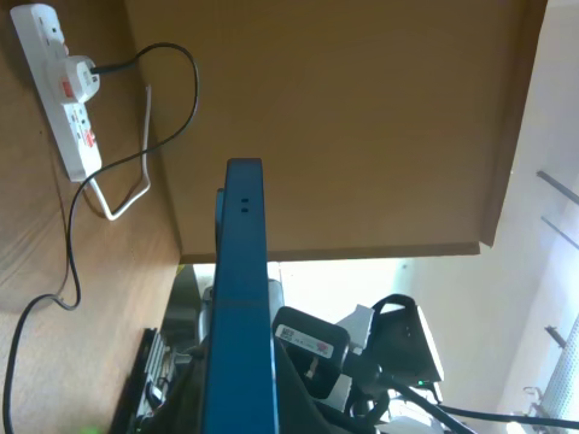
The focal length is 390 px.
Question: Not the pixel distance, the real one: how far is the spot at column 304, row 22 from the spot at column 528, row 66? (Unit: centimeters)
Answer: 44.1 cm.

Question: Straight-line distance, the spot at column 36, row 48 to the spot at column 252, row 267? (Unit: centimeters)
Answer: 45.7 cm.

Question: Where along the depth axis is the spot at column 528, row 66, counting from the camera? (Unit: centimeters)
Answer: 79.6 cm.

Question: Measure how far the spot at column 199, row 171 and the spot at column 510, row 377 are from each other. (Unit: centimeters)
Answer: 352.6 cm.

Question: If you measured from the camera, would the spot at column 510, row 377 or the spot at column 252, row 267 be closer?
Answer: The spot at column 252, row 267.

Question: What's the camera's distance to the spot at column 79, row 363? (Unit: centimeters)
Answer: 46.6 cm.

